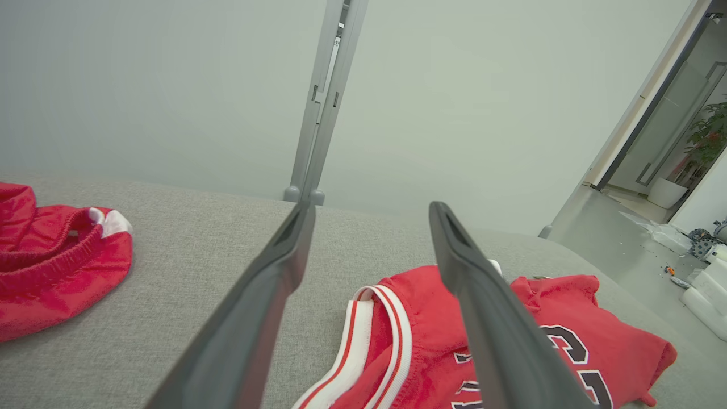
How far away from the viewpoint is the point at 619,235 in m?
2.204

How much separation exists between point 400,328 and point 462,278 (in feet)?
0.513

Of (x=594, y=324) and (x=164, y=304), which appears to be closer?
(x=164, y=304)

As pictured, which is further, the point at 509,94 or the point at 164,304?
the point at 509,94

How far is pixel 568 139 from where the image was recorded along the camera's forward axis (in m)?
0.894

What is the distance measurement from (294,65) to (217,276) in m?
0.494

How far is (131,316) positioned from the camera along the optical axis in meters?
0.199

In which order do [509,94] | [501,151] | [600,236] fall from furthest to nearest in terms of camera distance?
[600,236], [501,151], [509,94]

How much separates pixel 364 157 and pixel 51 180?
22.85 inches

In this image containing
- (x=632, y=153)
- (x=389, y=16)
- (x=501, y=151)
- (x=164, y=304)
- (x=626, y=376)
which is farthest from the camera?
(x=632, y=153)

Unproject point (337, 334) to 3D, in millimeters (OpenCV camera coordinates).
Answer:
(-22, 120, 237)

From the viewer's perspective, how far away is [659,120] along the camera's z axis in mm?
3235

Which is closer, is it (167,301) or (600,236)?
(167,301)

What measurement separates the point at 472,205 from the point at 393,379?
2.720 feet

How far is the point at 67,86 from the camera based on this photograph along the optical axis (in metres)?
0.505

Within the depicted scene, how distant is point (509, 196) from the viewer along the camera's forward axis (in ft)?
3.136

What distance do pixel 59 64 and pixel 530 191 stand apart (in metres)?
1.275

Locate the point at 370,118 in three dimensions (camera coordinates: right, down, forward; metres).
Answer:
(0.018, -0.194, 0.697)

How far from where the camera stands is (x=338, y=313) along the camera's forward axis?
0.839 ft

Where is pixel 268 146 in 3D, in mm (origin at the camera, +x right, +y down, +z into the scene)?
(-228, -119, 666)

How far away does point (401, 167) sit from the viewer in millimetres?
790

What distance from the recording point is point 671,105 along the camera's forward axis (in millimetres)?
3170

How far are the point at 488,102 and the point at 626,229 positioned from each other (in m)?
2.714
